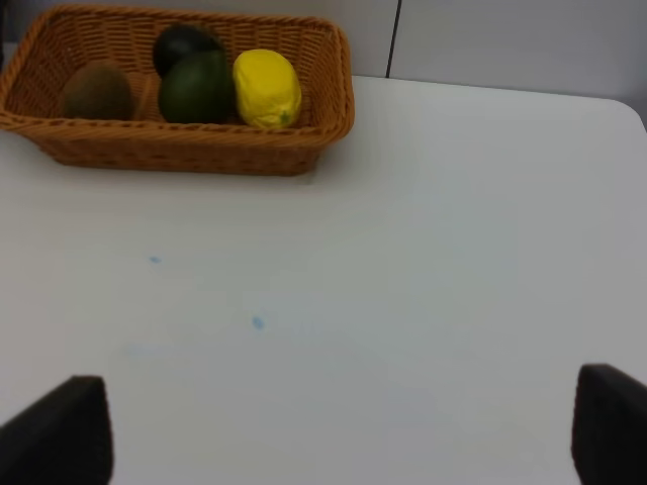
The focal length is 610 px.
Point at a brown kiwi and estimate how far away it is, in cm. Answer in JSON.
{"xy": [96, 94], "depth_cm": 52.7}
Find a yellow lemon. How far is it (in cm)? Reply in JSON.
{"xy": [268, 90], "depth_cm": 53.8}
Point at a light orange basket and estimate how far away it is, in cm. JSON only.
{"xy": [183, 149], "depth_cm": 51.6}
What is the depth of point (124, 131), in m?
0.483
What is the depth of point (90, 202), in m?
0.527
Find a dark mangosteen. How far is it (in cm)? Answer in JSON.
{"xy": [183, 42], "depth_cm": 56.6}
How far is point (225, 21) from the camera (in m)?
0.623
